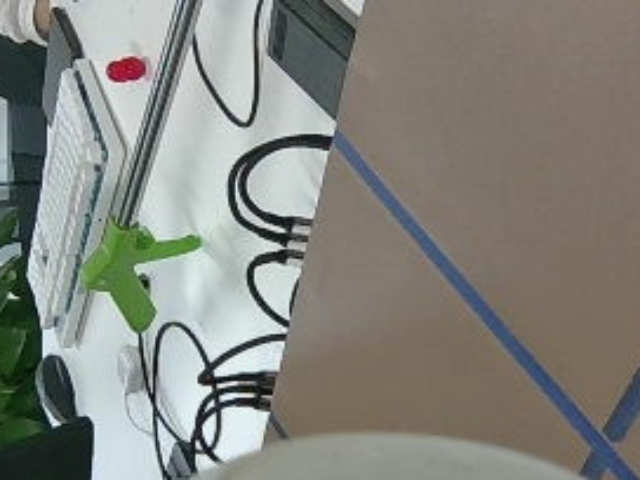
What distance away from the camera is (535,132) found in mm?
474

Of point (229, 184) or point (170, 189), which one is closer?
point (229, 184)

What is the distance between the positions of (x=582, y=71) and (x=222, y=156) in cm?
52.4

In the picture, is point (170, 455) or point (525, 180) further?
point (170, 455)

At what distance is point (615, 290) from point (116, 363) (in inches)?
36.95

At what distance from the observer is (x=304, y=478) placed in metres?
0.127

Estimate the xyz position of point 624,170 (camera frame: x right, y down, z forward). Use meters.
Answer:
(0.119, -0.027, 0.433)

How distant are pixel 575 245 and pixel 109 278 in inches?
22.58

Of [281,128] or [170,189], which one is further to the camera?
[170,189]

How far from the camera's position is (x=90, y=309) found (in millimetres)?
1366

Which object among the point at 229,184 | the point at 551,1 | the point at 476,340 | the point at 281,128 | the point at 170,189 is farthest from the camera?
the point at 170,189

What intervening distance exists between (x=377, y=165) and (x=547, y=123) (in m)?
0.136

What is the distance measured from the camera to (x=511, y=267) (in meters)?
0.506

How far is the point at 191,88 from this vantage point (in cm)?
95.5

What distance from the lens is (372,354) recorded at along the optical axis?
630mm

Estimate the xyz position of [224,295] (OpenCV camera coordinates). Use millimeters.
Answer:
(-86, 50, 988)

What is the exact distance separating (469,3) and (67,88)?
756mm

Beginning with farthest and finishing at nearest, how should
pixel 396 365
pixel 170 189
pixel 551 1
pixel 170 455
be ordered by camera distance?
pixel 170 455 > pixel 170 189 > pixel 396 365 > pixel 551 1

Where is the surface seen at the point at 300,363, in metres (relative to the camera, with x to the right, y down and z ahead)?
(-0.013, 0.081, 0.711)

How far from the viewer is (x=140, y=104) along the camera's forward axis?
1.059 m

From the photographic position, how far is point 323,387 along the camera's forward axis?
27.23 inches

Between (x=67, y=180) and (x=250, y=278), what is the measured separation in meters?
0.517

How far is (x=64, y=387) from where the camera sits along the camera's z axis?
1.516 meters
